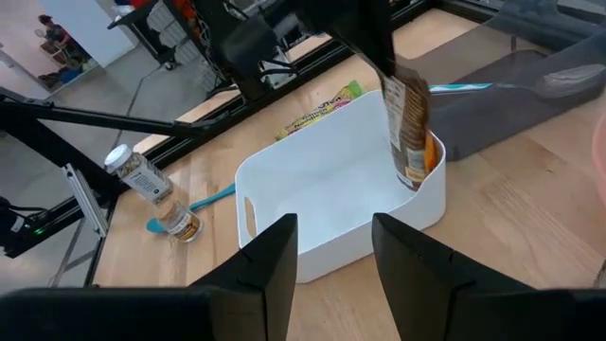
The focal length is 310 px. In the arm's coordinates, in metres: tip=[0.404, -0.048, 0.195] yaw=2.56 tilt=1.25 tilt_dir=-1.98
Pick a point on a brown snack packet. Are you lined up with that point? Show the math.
Brown snack packet: at (412, 134)
Where the gripper would land, going straight down: below the image
Error right in the image ≈ 0.044 m
Error up in the image ≈ 0.128 m
Image right, in the arm's axes = (cos(yaw), sin(yaw)) = (cos(2.56), sin(2.56)) = (-0.836, 0.549)
Image up, in the arm's axes = (-sin(yaw), cos(yaw)) = (-0.549, -0.836)
Move = error right × image right + error up × image up = 0.044 × (-0.836, 0.549) + 0.128 × (-0.549, -0.836) = (-0.107, -0.083) m
Goal = tip + move = (0.404, -0.048) + (-0.107, -0.083) = (0.297, -0.131) m
Distance to move = √((-0.107)² + (-0.083)²) = 0.135 m
Lined up (within 0.02 m)? 0.135 ≥ 0.02, so no
